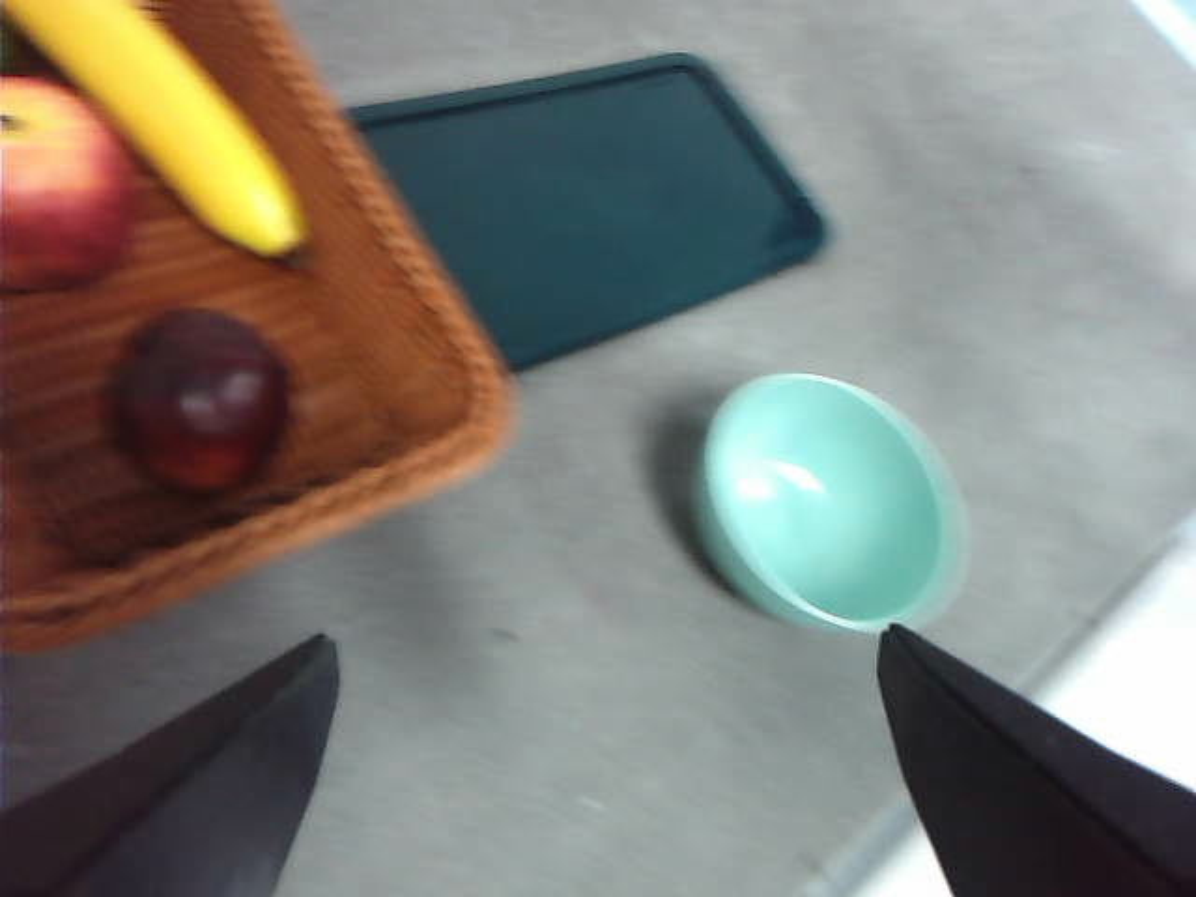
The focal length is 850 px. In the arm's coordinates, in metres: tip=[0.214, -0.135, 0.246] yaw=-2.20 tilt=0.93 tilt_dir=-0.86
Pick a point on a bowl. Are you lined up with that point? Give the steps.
Bowl: at (838, 501)
Spot straight below the gripper: (434, 842)
Gap right in the image ≈ 0.188 m
Gap up in the image ≈ 0.163 m
Image right, in the arm's axes = (cos(yaw), sin(yaw)) = (cos(-2.20), sin(-2.20)) = (-0.589, -0.808)
Image up, in the arm's axes = (-sin(yaw), cos(yaw)) = (0.808, -0.589)
Move = gap right * image right + gap up * image up = 0.188 * (-0.589, -0.808) + 0.163 * (0.808, -0.589) = (0.021, -0.248) m
Target = tip + move = (0.214, -0.135) + (0.021, -0.248) = (0.235, -0.383) m
Length of the move = sqrt(0.021^2 + (-0.248)^2) = 0.249 m
Lined up (within 0.02 m)? 0.249 >= 0.02, so no
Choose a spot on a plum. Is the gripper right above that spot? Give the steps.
Plum: at (204, 398)
Spot straight below the gripper: (434, 842)
Gap right in the image ≈ -0.098 m
Gap up in the image ≈ 0.126 m
Image right, in the arm's axes = (cos(yaw), sin(yaw)) = (cos(-2.20), sin(-2.20)) = (-0.589, -0.808)
Image up, in the arm's axes = (-sin(yaw), cos(yaw)) = (0.808, -0.589)
Move = gap right * image right + gap up * image up = -0.098 * (-0.589, -0.808) + 0.126 * (0.808, -0.589) = (0.160, 0.005) m
Target = tip + move = (0.214, -0.135) + (0.160, 0.005) = (0.374, -0.130) m
Length of the move = sqrt(0.160^2 + 0.005^2) = 0.160 m
Lined up (within 0.02 m)? 0.160 >= 0.02, so no
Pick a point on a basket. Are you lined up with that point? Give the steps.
Basket: at (384, 402)
Spot straight below the gripper: (434, 842)
Gap right in the image ≈ -0.042 m
Gap up in the image ≈ 0.168 m
Image right, in the arm's axes = (cos(yaw), sin(yaw)) = (cos(-2.20), sin(-2.20)) = (-0.589, -0.808)
Image up, in the arm's axes = (-sin(yaw), cos(yaw)) = (0.808, -0.589)
Move = gap right * image right + gap up * image up = -0.042 * (-0.589, -0.808) + 0.168 * (0.808, -0.589) = (0.160, -0.065) m
Target = tip + move = (0.214, -0.135) + (0.160, -0.065) = (0.374, -0.200) m
Length of the move = sqrt(0.160^2 + (-0.065)^2) = 0.173 m
Lined up (within 0.02 m)? 0.173 >= 0.02, so no
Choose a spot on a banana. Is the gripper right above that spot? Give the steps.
Banana: at (157, 113)
Spot straight below the gripper: (434, 842)
Gap right in the image ≈ -0.143 m
Gap up in the image ≈ 0.252 m
Image right, in the arm's axes = (cos(yaw), sin(yaw)) = (cos(-2.20), sin(-2.20)) = (-0.589, -0.808)
Image up, in the arm's axes = (-sin(yaw), cos(yaw)) = (0.808, -0.589)
Move = gap right * image right + gap up * image up = -0.143 * (-0.589, -0.808) + 0.252 * (0.808, -0.589) = (0.288, -0.033) m
Target = tip + move = (0.214, -0.135) + (0.288, -0.033) = (0.502, -0.168) m
Length of the move = sqrt(0.288^2 + (-0.033)^2) = 0.290 m
Lined up (within 0.02 m)? 0.290 >= 0.02, so no
